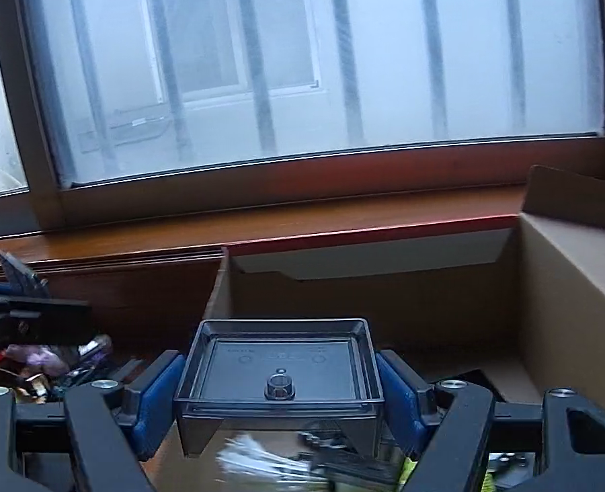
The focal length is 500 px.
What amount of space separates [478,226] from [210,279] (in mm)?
244

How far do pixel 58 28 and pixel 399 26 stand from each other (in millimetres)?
435

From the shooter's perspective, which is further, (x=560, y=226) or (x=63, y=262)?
(x=63, y=262)

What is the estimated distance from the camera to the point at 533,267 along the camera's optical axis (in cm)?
36.6

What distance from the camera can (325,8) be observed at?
23.38 inches

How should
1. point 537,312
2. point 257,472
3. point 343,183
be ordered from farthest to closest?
point 343,183
point 537,312
point 257,472

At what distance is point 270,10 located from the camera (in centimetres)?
59.7

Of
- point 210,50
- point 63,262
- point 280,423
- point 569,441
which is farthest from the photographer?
point 210,50

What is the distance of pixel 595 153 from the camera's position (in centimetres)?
50.1

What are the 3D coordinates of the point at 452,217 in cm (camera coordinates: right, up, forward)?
(14.0, 2.7, 45.6)

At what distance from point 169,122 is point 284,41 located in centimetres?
19.1

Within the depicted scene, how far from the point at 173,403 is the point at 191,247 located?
1.177 feet

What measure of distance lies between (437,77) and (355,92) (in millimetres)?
112

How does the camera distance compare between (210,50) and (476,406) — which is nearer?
(476,406)

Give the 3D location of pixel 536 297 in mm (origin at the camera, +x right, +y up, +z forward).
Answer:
(183, -40, 363)

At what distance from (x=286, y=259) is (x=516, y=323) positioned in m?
0.20

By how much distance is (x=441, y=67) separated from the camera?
24.22 inches

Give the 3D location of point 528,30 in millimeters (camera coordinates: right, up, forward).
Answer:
(306, 288, 585)

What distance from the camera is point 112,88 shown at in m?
0.64

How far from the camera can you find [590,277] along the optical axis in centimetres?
28.3

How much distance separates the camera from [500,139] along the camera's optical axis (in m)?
0.51

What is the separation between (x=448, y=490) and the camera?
0.06 meters
